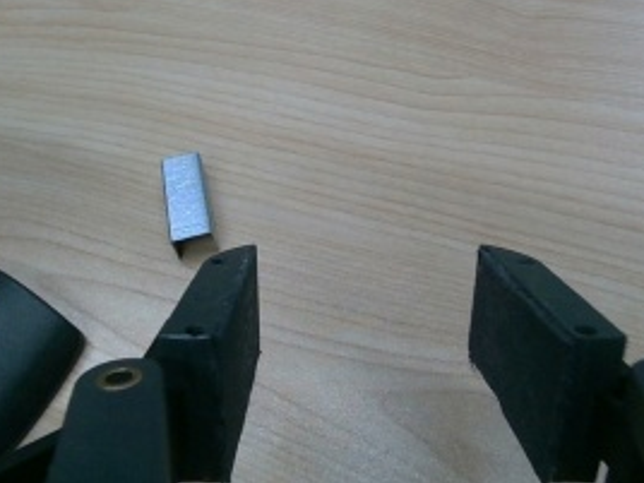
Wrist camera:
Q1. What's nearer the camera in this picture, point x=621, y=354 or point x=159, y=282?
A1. Point x=621, y=354.

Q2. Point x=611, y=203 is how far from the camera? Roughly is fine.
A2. Around 6in.

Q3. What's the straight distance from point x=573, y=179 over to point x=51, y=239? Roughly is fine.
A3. Around 7in.

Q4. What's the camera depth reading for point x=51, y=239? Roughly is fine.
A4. Around 7in.

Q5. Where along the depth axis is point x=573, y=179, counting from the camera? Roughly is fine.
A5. Around 7in.

